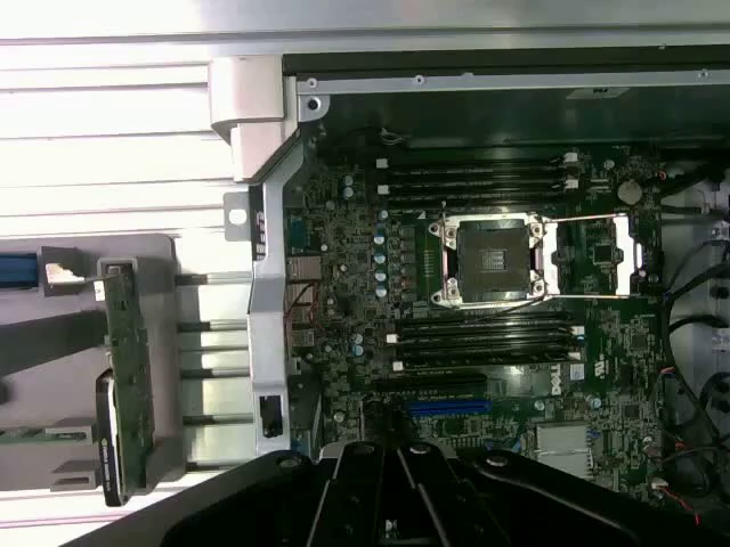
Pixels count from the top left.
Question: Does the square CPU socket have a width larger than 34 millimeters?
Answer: Yes

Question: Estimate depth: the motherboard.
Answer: 361 millimeters, roughly.

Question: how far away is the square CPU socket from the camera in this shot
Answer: That's 360 millimeters.

